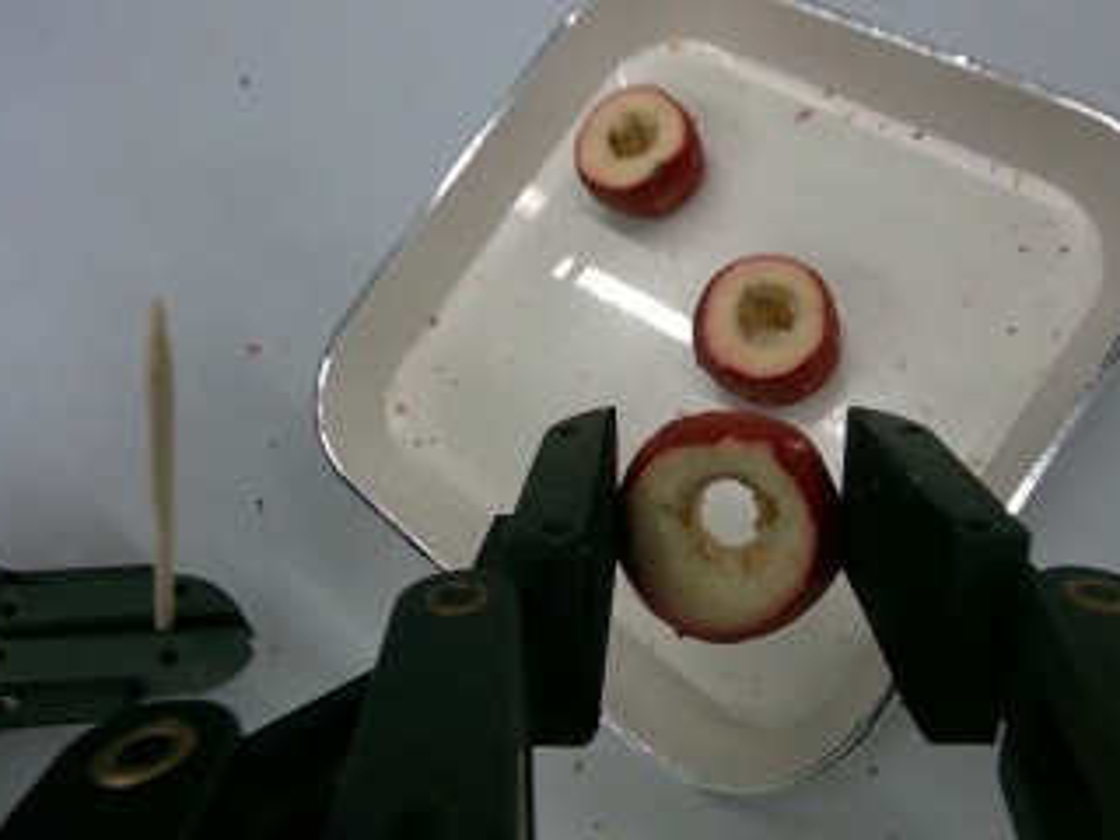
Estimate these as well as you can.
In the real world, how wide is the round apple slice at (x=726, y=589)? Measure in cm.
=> 2.3 centimeters.
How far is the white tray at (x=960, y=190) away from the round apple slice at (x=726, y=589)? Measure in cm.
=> 12.4 centimeters.
